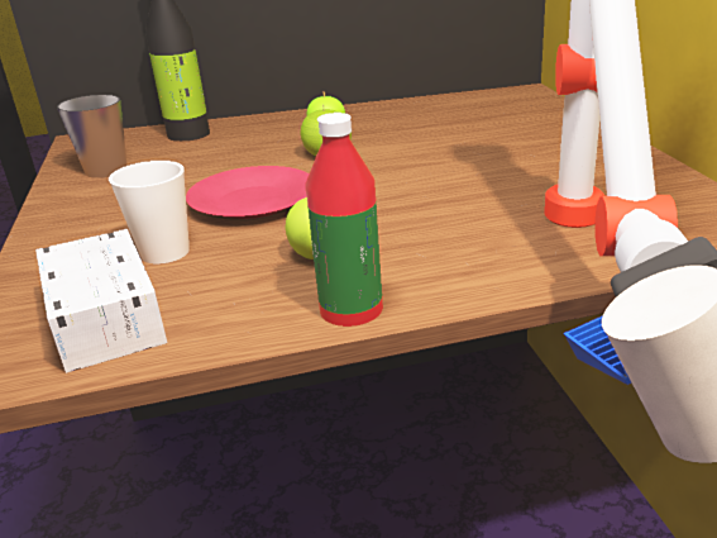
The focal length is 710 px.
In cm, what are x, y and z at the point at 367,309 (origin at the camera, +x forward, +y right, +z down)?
(73.5, 1.0, 4.2)

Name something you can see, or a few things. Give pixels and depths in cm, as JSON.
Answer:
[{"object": "bottle", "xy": [344, 228], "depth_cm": 68.5}, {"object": "cup", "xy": [96, 133], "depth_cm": 112.5}, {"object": "box", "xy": [99, 300], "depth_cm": 69.9}, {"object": "mug", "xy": [698, 360], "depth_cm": 38.6}]

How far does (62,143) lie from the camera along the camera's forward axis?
52.44 inches

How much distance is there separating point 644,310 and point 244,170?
0.788 metres

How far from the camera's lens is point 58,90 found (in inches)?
52.68

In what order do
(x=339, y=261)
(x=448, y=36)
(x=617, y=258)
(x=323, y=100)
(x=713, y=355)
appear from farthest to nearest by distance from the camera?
(x=448, y=36), (x=323, y=100), (x=339, y=261), (x=617, y=258), (x=713, y=355)

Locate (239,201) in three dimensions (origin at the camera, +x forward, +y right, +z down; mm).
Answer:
(1036, -169, -96)

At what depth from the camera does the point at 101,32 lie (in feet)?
4.288

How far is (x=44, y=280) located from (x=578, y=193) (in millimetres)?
623

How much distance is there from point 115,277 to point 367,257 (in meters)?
0.254

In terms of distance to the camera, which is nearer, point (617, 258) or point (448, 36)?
point (617, 258)

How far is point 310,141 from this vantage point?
114.8cm

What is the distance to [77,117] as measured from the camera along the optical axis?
1106mm

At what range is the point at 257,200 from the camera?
103.6 centimetres

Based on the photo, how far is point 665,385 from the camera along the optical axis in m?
0.401

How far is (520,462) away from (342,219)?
38.74 inches

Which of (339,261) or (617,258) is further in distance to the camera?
(339,261)

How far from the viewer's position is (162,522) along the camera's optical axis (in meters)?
1.429
